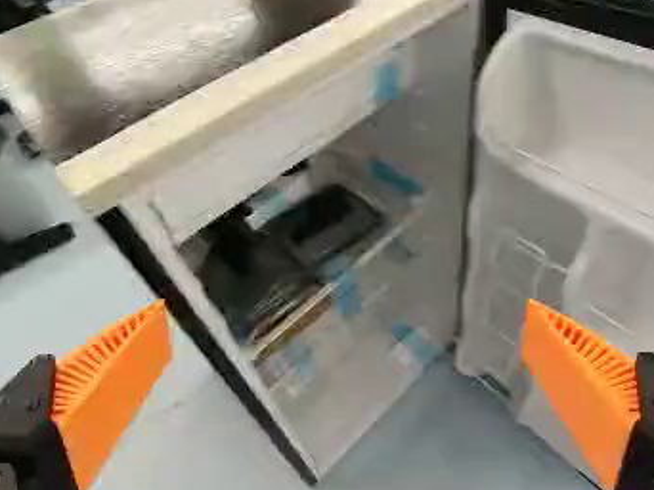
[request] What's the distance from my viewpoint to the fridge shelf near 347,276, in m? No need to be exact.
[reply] Maybe 0.73 meters.
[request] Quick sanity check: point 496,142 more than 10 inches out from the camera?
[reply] Yes
